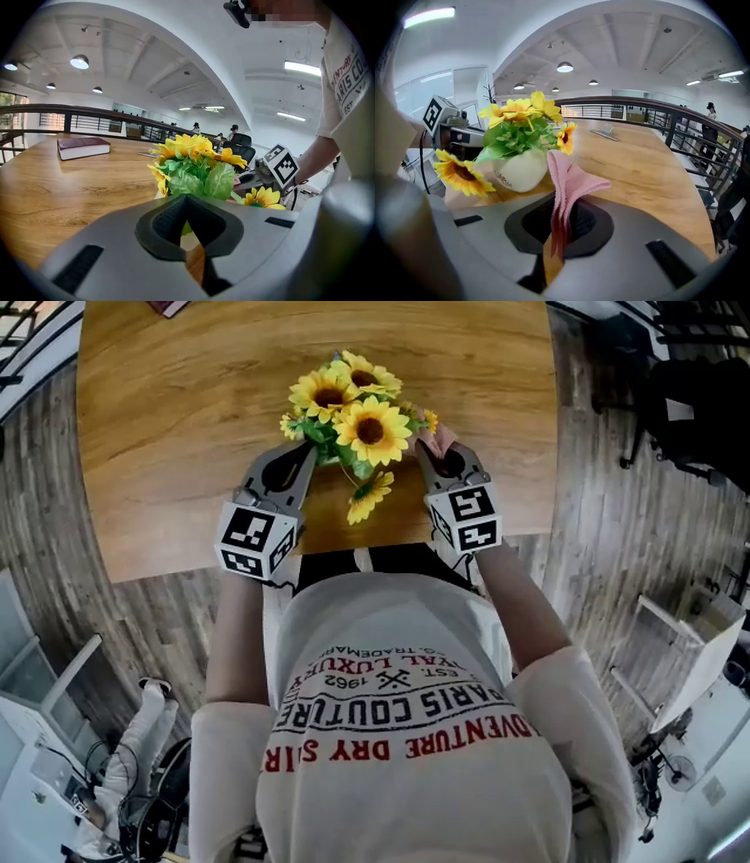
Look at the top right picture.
Measured from the camera, the point at x=642, y=188 is 0.133 m away.
The distance between the camera and the point at x=626, y=179 comes out to 0.162 m.
The camera is separated from the point at x=490, y=94 by 1.640 m.
In the depth comparison of the point at x=633, y=171 and the point at x=519, y=183, the closer one is the point at x=519, y=183.
Straight-line distance, the point at x=490, y=94 to the point at x=603, y=158: 2.710 m.
The point at x=603, y=158 lies at roughly 0.247 m from the camera.
